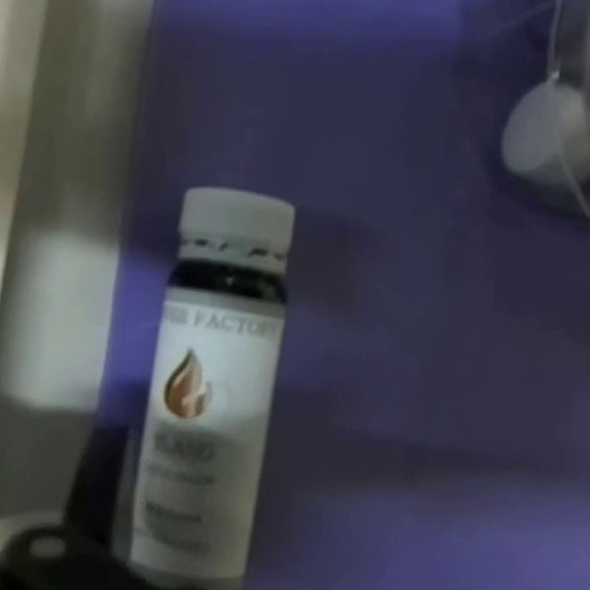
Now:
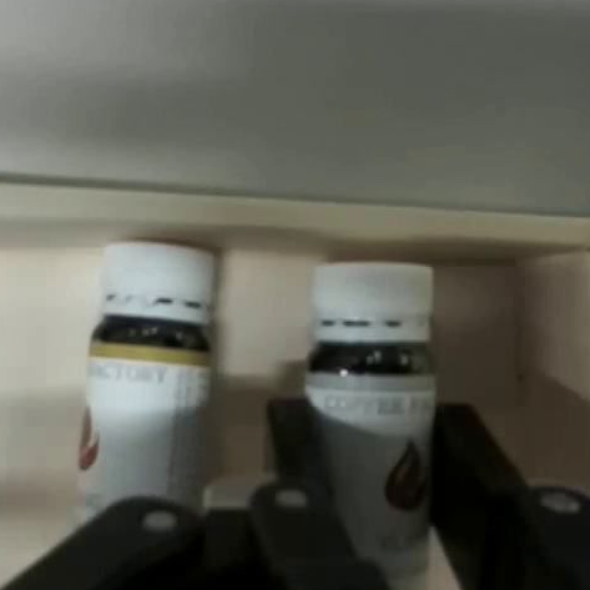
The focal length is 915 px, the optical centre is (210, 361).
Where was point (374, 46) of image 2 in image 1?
out of view
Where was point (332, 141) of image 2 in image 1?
out of view
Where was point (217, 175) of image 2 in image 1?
out of view
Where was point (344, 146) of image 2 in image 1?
out of view
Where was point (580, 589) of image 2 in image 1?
on the gripper
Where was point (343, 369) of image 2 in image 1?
moved
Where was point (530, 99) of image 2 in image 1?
out of view
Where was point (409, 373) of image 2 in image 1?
moved
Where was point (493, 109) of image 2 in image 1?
out of view
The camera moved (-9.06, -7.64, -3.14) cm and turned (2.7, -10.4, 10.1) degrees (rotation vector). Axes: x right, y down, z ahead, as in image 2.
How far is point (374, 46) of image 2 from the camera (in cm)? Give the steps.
Match in image 1: out of view, so can't triangulate
Estimated depth ≈ 20.0 cm
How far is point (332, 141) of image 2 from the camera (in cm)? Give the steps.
Match in image 1: out of view, so can't triangulate
Estimated depth ≈ 19.8 cm
